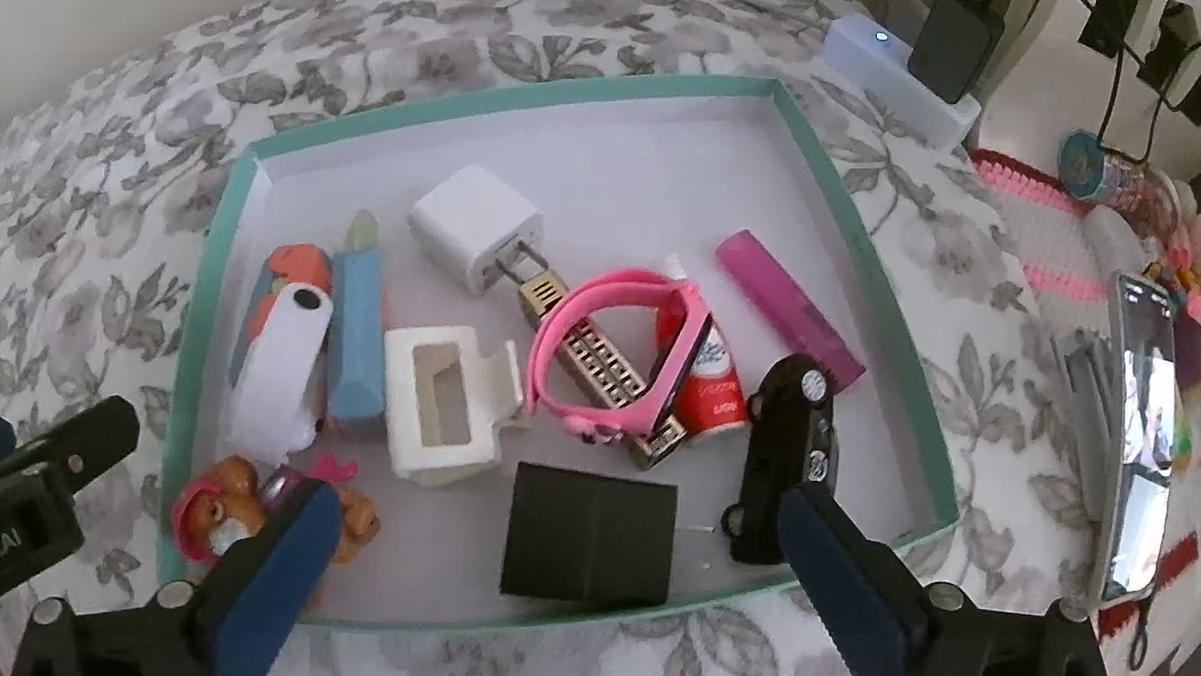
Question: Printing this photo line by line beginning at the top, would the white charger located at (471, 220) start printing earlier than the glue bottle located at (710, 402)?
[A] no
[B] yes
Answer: [B]

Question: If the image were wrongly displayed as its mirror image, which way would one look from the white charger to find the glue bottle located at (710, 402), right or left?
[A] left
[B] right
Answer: [A]

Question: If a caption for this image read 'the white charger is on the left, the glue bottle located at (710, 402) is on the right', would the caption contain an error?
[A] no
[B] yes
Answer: [A]

